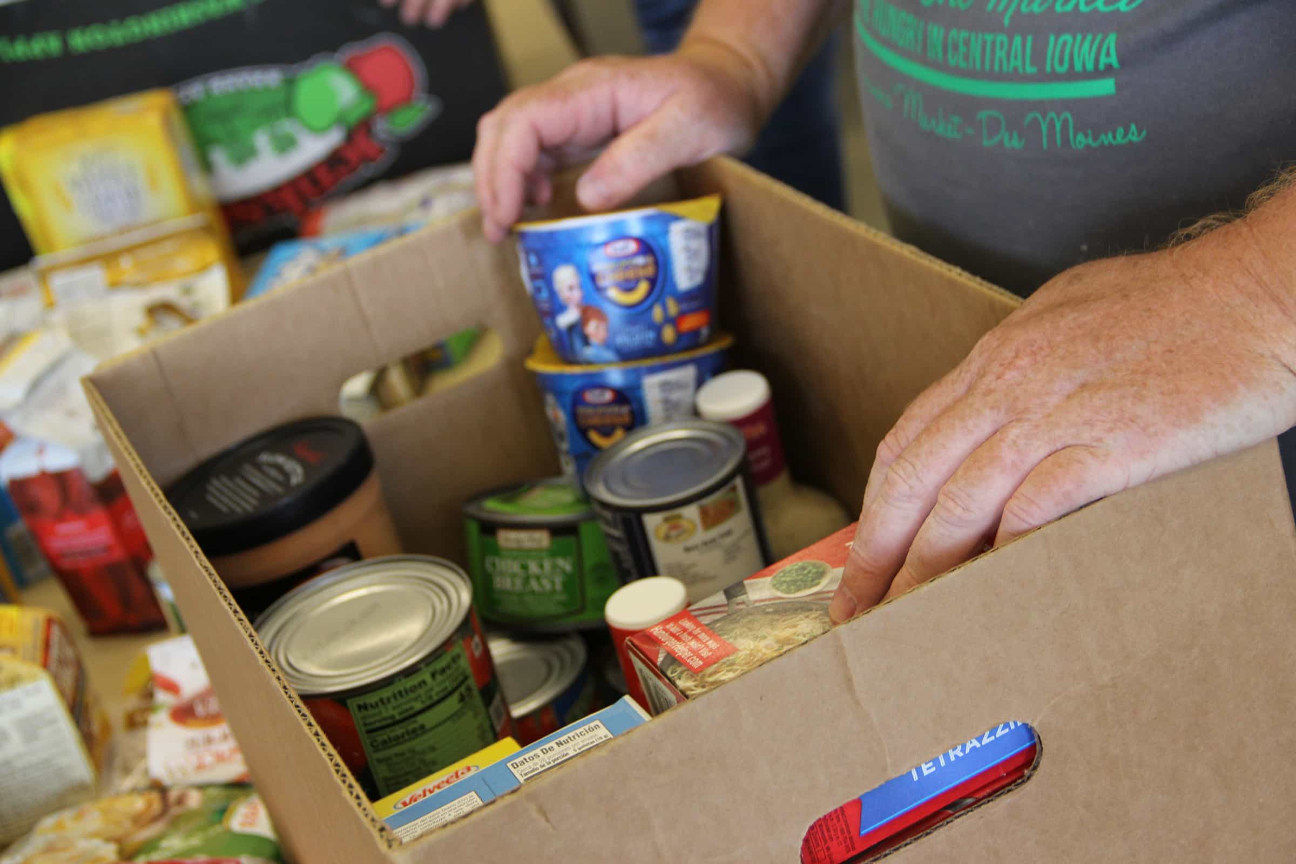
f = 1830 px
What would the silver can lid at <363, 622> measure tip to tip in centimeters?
8.8

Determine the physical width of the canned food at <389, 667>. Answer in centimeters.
8.1

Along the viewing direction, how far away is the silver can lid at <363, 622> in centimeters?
76.7

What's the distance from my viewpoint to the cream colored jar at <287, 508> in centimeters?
81.8

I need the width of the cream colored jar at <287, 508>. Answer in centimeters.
8.8

